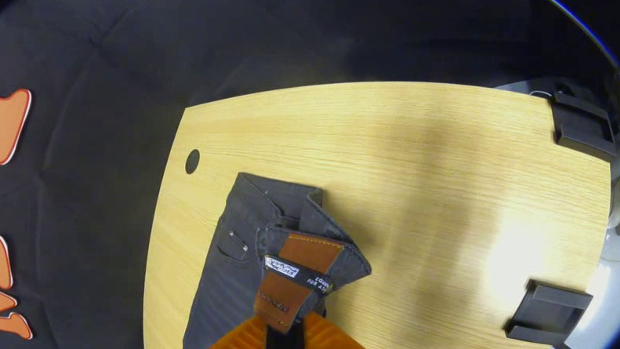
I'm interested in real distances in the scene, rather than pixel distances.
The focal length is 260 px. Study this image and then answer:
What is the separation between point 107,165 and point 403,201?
0.529m

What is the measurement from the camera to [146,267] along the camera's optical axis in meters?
0.499

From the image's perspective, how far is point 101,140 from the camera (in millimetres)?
371

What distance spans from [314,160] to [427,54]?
0.694 metres

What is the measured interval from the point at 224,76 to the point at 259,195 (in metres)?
0.464

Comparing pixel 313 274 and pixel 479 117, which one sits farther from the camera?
pixel 479 117

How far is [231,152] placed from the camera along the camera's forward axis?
1.299 ft

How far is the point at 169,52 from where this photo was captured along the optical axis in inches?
17.66

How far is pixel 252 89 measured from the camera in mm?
692

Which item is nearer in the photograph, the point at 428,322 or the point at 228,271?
the point at 428,322

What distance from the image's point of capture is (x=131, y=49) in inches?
14.42

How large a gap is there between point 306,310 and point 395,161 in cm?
18.5

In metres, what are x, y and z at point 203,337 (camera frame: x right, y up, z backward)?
(-0.170, -0.302, -0.303)

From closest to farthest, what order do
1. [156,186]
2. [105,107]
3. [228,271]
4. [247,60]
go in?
1. [228,271]
2. [105,107]
3. [156,186]
4. [247,60]

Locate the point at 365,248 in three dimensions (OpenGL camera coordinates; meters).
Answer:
(0.056, -0.080, -0.233)

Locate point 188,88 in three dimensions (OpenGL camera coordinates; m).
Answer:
(-0.281, 0.246, -0.524)

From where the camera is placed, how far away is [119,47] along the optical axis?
342mm

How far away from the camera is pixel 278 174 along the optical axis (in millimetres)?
324

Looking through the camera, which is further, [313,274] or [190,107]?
[190,107]

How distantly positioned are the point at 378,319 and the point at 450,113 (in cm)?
23.9

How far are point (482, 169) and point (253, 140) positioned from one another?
0.307 m

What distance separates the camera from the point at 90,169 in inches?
14.14

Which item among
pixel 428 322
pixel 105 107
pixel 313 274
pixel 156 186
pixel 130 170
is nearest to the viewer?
pixel 313 274
